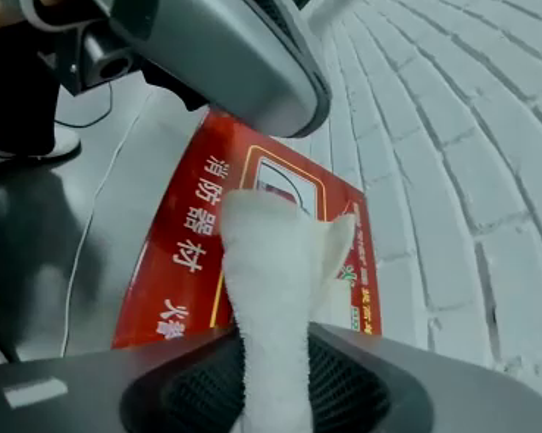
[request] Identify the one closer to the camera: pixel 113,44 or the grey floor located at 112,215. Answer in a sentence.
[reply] The nearer one is pixel 113,44.
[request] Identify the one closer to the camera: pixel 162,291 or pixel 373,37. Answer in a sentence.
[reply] The nearer one is pixel 162,291.
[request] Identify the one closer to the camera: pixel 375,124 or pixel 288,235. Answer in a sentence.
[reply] The nearer one is pixel 288,235.
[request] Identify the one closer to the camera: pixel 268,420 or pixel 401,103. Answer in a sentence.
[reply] The nearer one is pixel 268,420.
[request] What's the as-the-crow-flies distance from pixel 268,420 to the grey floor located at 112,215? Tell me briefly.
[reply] Just about 707 mm.
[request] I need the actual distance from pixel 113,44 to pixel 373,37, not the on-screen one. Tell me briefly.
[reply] Approximately 682 mm.
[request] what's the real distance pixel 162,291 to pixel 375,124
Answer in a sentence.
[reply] They're about 417 mm apart.
